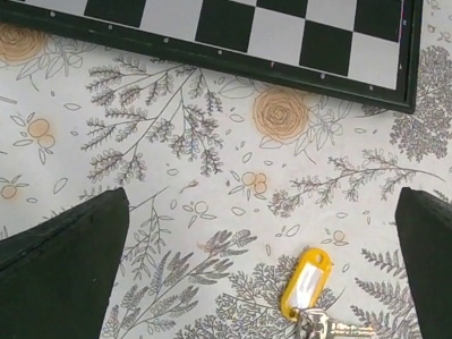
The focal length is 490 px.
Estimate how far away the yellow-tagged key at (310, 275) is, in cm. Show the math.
True span ≈ 4.7 cm
Opposite edges: (290, 318), (322, 251)
Apparent span = sqrt((322 - 290)^2 + (318 - 251)^2) = 74 px
Depth = focal length * true span / apparent span = 490 * 4.7 / 74 = 31.1 cm
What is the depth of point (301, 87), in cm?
33.0
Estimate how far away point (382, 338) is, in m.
0.319
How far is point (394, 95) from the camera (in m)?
0.339
